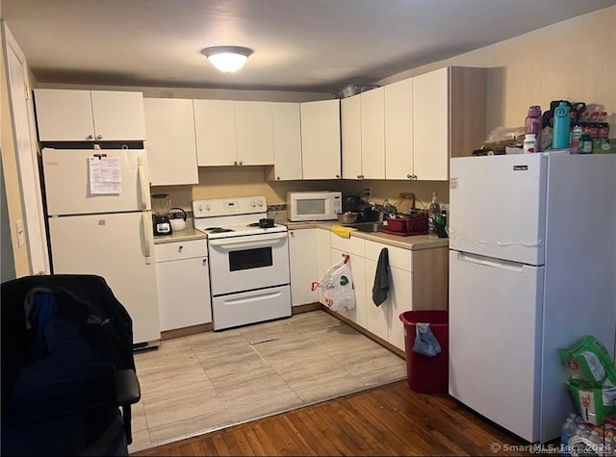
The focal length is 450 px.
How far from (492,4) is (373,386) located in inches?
93.8

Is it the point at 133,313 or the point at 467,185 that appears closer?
the point at 467,185

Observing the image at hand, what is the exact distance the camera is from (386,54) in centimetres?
337

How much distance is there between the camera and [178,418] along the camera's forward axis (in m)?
2.73

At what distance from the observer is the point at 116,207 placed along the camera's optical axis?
3537 mm

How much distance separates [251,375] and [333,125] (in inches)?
96.8

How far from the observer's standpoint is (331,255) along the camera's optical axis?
13.9ft

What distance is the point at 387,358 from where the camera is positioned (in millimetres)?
3428

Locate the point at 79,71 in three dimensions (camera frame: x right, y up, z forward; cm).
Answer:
(-182, 125, 359)

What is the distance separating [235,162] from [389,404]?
8.57 feet

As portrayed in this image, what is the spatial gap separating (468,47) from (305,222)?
84.8 inches

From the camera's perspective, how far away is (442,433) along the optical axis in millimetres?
2473

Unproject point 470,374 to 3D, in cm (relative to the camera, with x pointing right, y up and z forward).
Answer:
(94, -85, 262)

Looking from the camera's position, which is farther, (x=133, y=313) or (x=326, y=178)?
(x=326, y=178)

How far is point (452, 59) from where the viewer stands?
3557 millimetres

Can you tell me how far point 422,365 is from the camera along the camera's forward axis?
2.90 metres

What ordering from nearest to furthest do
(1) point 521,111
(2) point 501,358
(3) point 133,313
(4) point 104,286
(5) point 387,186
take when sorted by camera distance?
(4) point 104,286
(2) point 501,358
(1) point 521,111
(3) point 133,313
(5) point 387,186

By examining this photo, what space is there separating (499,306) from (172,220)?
9.79 ft

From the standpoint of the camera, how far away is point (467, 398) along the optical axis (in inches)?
104

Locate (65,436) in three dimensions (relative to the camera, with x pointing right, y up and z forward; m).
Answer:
(-0.89, -0.77, 1.67)

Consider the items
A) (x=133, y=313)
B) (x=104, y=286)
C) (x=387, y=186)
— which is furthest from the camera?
(x=387, y=186)

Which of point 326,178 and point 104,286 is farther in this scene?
point 326,178

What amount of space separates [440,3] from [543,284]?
1.50 metres
